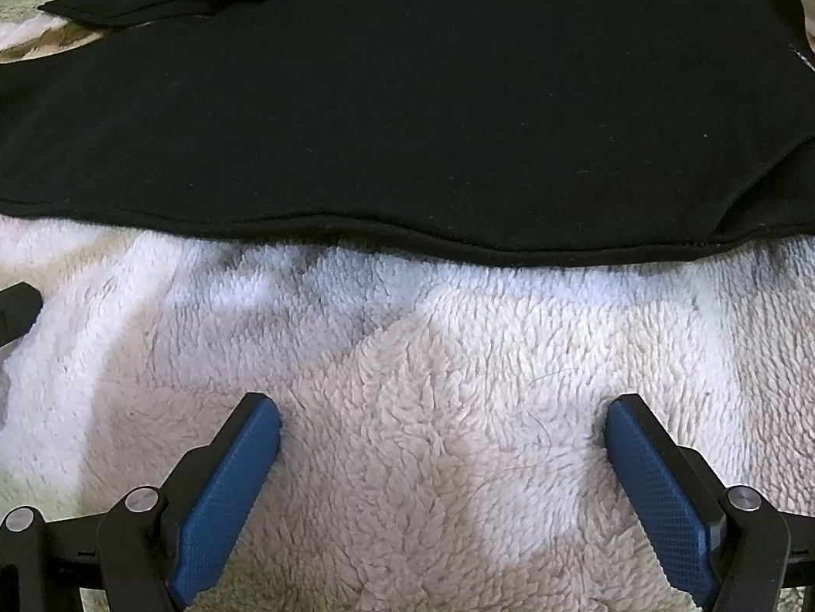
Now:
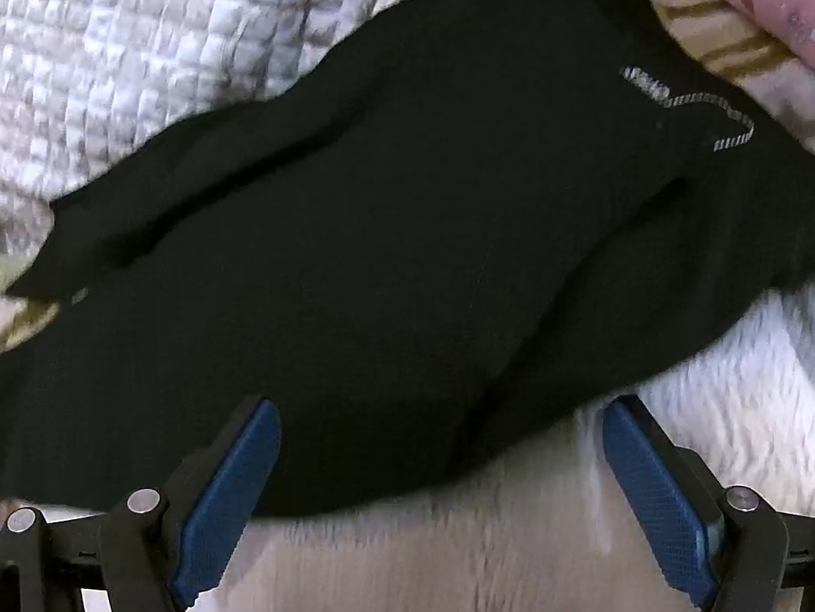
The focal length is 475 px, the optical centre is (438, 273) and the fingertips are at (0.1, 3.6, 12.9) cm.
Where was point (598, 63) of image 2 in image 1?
[771, 40]
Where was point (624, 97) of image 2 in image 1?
[801, 67]
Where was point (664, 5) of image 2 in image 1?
[810, 32]
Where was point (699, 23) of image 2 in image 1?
out of view
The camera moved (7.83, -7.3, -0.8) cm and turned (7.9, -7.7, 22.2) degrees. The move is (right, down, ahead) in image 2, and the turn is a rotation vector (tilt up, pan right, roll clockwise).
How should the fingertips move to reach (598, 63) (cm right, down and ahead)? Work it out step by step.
Match in image 1: (771, 40)
Lens distortion: too large to triangulate
Estimated depth ≈ 18.9 cm
Right of the camera ≈ 7.1 cm
Down from the camera ≈ -9.4 cm
From the fingertips = (right, down, depth) - fingertips = (7.1, -9.4, 18.9) - (0.1, 3.6, 12.9) = (7.0, -13.0, 6.0) cm
Is that point where the fingertips would close? no
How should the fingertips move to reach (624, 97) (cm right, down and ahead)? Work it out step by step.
Match in image 1: (801, 67)
Lens distortion: too large to triangulate
Estimated depth ≈ 16.6 cm
Right of the camera ≈ 7.2 cm
Down from the camera ≈ -6.9 cm
From the fingertips = (right, down, depth) - fingertips = (7.2, -6.9, 16.6) - (0.1, 3.6, 12.9) = (7.1, -10.5, 3.7) cm
Is that point where the fingertips would close? no
